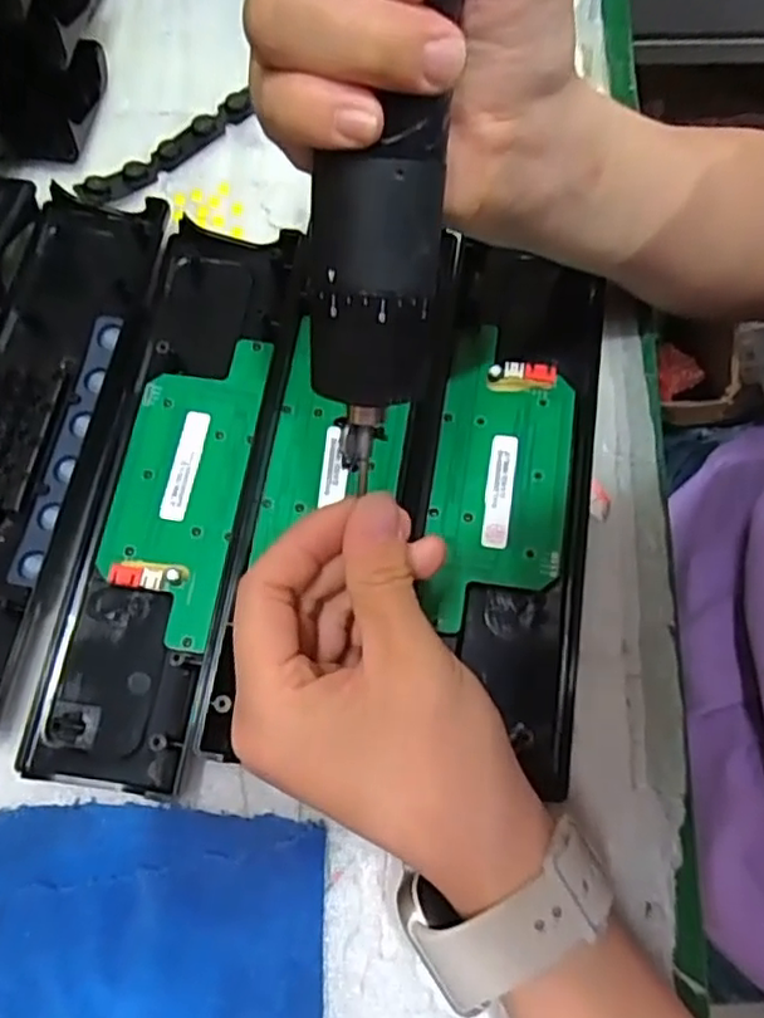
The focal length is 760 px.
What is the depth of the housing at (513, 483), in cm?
31.4
